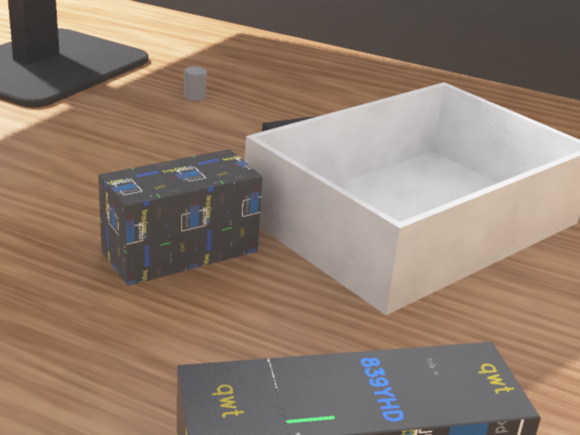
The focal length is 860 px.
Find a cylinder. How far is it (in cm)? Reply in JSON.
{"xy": [195, 83], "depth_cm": 100.6}
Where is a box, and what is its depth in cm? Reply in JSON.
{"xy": [178, 215], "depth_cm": 67.6}
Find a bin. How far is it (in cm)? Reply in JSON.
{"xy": [409, 179], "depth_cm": 87.3}
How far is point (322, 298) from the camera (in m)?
0.69
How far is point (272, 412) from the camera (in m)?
0.47
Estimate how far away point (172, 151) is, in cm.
89.6
